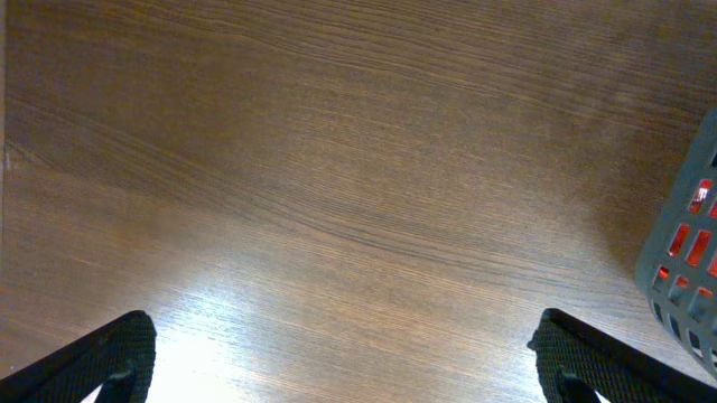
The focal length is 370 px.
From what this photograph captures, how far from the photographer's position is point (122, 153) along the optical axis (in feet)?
1.275

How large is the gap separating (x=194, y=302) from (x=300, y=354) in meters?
0.133

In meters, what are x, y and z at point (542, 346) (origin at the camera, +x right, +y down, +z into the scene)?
(0.040, 0.031, 0.078)

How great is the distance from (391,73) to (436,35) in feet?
0.167

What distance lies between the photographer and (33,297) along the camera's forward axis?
438 millimetres

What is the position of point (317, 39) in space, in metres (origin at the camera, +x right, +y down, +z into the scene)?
(-0.039, -0.152, 0.339)

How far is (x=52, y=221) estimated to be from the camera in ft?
1.365

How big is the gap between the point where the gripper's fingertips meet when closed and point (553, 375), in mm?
46

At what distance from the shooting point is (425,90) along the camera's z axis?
333mm

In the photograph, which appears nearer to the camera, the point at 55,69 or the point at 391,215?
the point at 391,215

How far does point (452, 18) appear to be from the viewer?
31.9cm

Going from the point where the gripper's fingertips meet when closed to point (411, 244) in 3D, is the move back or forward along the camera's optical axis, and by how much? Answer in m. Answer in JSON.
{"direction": "forward", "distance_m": 0.263}

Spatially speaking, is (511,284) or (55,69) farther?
(55,69)

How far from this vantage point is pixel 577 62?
0.310m

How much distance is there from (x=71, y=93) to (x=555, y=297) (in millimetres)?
540

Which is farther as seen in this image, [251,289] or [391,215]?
[251,289]

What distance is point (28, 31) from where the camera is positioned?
0.381 metres

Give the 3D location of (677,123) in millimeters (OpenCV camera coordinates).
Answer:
(271, -67, 307)

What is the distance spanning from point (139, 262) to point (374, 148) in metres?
0.295

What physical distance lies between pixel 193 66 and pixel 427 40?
23.0 cm

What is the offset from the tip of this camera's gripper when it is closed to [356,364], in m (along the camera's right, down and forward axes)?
(-0.002, 0.140, 0.294)

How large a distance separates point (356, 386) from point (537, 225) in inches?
9.93

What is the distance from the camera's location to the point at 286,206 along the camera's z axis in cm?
37.1

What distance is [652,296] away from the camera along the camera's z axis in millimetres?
292

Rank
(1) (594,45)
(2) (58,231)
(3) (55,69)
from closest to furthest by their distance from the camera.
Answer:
(1) (594,45)
(3) (55,69)
(2) (58,231)

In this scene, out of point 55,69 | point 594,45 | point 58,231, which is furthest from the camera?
point 58,231

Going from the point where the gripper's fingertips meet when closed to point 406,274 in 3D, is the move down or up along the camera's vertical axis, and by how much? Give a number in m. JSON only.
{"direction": "down", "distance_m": 0.039}
